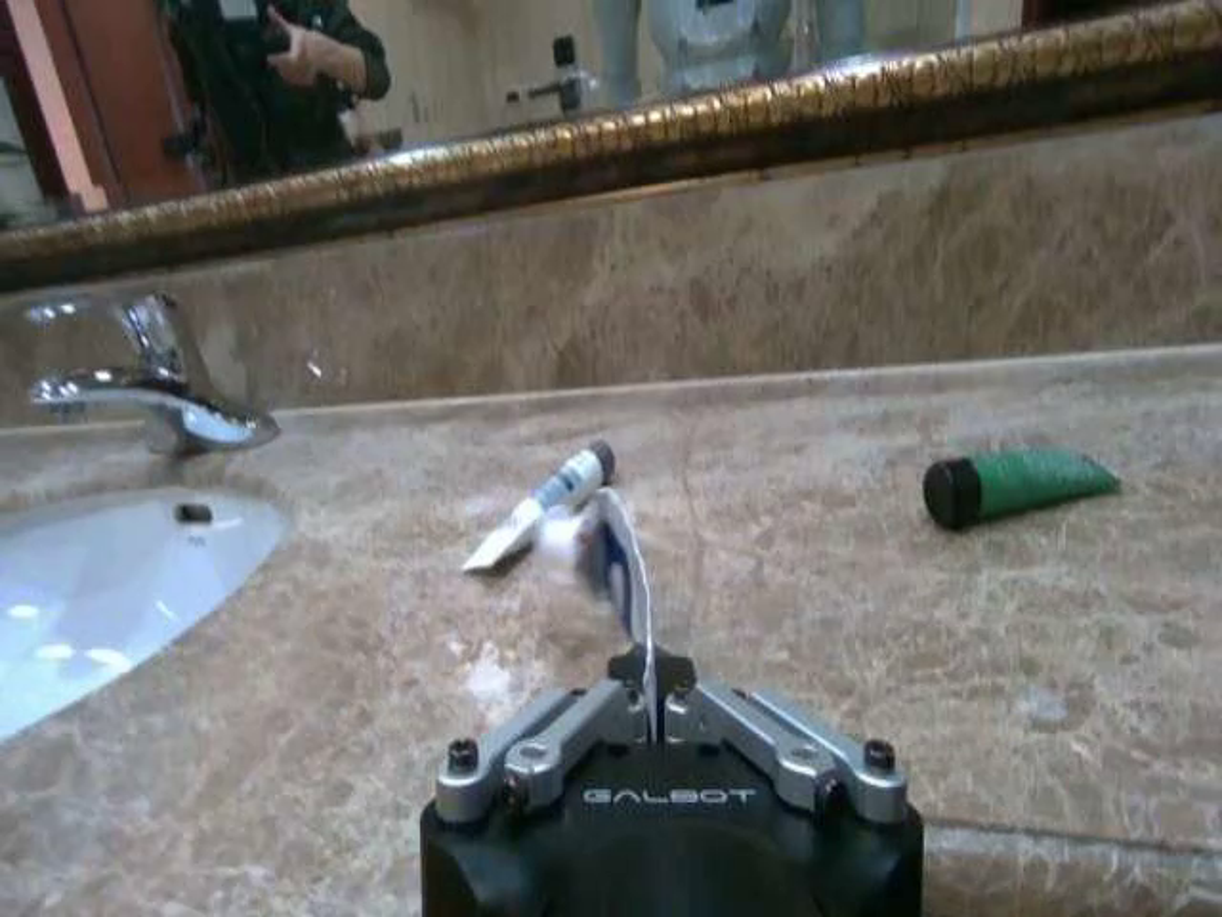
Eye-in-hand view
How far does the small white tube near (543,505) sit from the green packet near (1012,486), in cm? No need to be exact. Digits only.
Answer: 25
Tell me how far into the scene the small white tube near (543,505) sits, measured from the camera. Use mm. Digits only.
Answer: 375
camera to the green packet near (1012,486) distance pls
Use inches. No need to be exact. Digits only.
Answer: 12
